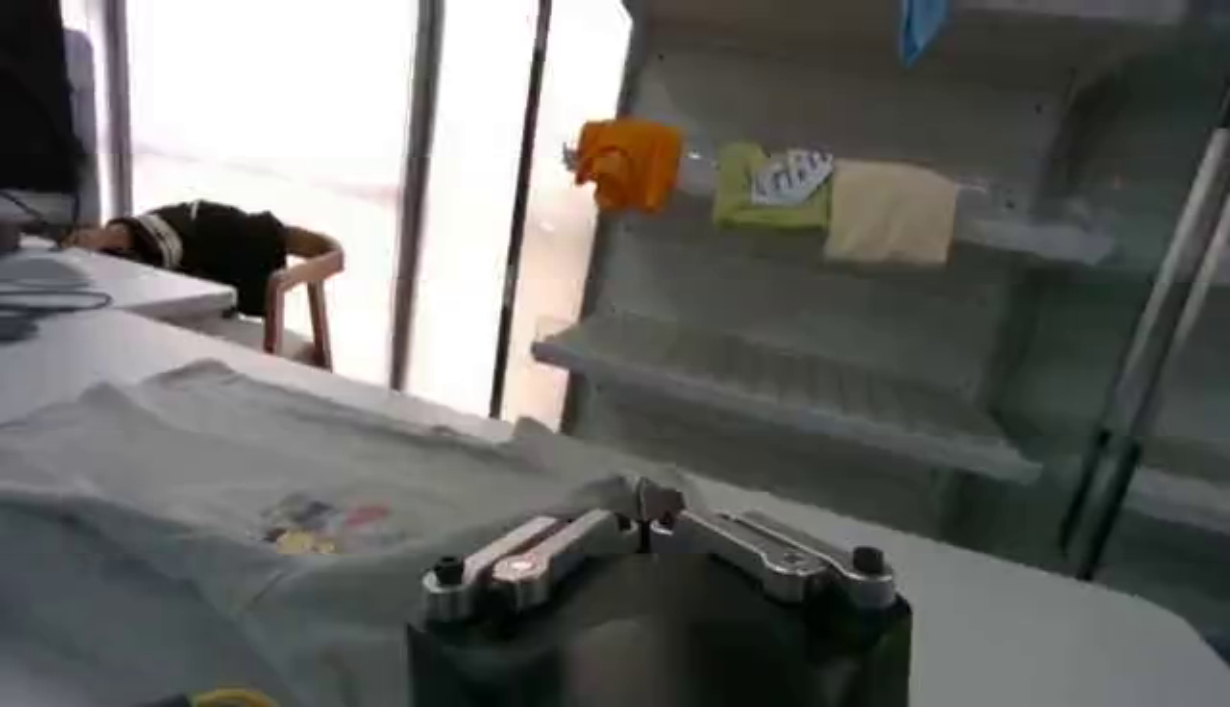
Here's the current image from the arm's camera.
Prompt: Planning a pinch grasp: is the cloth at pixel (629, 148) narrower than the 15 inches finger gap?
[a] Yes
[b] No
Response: a

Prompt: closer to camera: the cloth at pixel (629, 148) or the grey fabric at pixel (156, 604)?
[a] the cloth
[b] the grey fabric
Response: b

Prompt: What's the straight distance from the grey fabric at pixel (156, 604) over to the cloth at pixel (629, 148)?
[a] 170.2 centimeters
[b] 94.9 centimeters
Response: b

